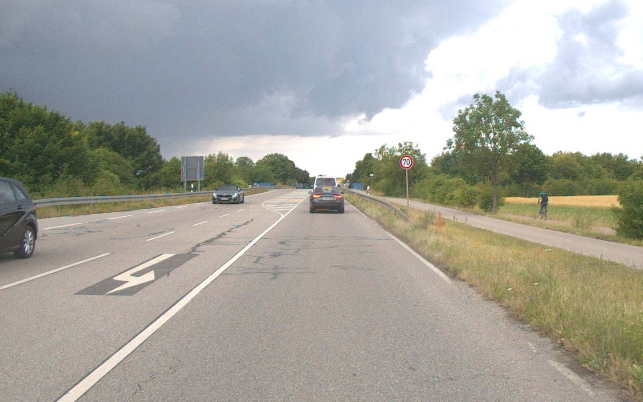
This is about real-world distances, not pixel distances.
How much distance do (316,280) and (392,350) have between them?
4387 mm

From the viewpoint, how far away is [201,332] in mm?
6740

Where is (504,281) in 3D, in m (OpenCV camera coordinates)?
(2.50, 1.04, 8.83)

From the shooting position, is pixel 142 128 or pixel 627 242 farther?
pixel 142 128

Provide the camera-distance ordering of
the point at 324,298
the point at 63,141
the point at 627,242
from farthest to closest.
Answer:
1. the point at 63,141
2. the point at 627,242
3. the point at 324,298

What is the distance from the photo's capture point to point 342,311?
25.8 feet

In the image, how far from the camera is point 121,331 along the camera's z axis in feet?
21.9

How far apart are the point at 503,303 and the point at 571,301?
930 millimetres

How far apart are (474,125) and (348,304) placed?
94.7 feet

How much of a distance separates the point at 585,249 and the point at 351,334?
11087mm

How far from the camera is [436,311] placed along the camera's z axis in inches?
316

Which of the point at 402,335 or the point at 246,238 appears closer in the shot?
the point at 402,335

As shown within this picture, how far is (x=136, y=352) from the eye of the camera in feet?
19.3

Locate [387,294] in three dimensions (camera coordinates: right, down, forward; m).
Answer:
(0.94, 1.25, 9.14)

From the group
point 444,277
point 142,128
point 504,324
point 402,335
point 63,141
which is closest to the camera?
point 402,335

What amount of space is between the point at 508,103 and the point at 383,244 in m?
24.0

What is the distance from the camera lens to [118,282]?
388 inches

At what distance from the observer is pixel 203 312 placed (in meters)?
7.70

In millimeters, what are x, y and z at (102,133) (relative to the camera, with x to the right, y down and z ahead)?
(-24008, -7064, 71193)

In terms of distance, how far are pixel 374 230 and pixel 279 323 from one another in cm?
1420

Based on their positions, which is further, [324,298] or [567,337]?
[324,298]

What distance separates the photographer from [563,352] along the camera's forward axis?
5.95m

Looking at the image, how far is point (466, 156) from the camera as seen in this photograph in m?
35.5
